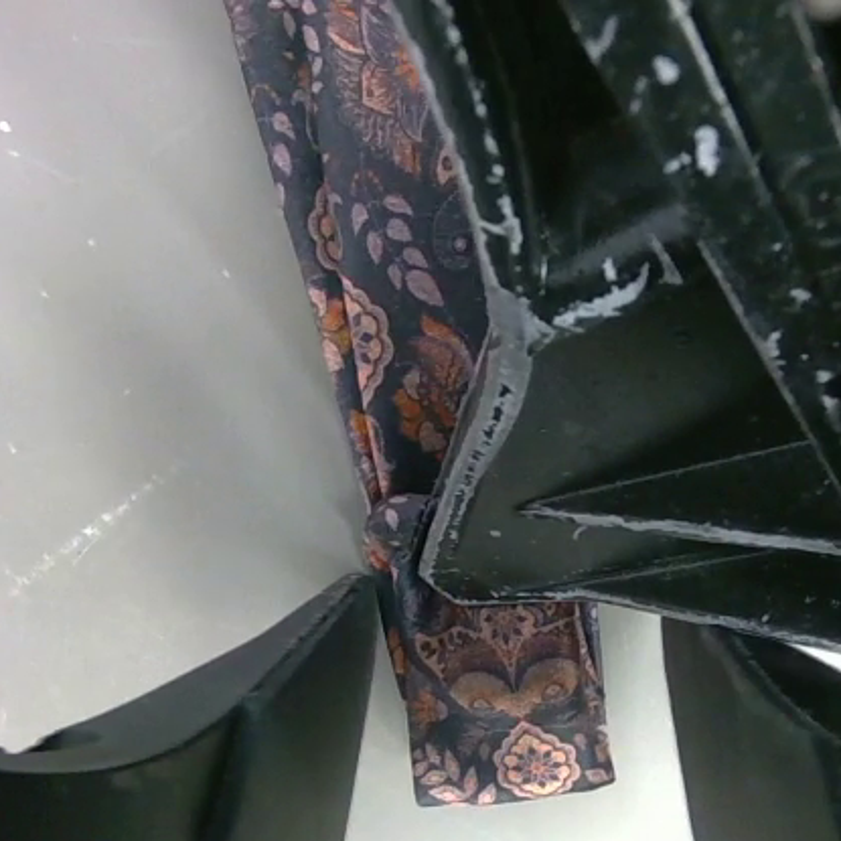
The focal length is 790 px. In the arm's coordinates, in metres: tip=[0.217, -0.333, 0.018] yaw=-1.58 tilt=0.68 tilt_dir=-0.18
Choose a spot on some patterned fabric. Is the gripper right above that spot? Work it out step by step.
Patterned fabric: at (503, 694)
Going straight down, the gripper lands at: (515, 589)
Error right in the image ≈ -0.003 m
Error up in the image ≈ -0.018 m
Image right, in the arm's axes = (cos(yaw), sin(yaw)) = (cos(-1.58), sin(-1.58)) = (-0.009, -1.000)
Image up, in the arm's axes = (-sin(yaw), cos(yaw)) = (1.000, -0.009)
Move = error right × image right + error up × image up = -0.003 × (-0.009, -1.000) + (-0.018) × (1.000, -0.009) = (-0.018, 0.003) m
New position = tip + move = (0.217, -0.333) + (-0.018, 0.003) = (0.199, -0.330) m
Length of the move = √((-0.018)² + 0.003²) = 0.018 m
Lined up (within 0.02 m)? 0.018 < 0.02, so yes
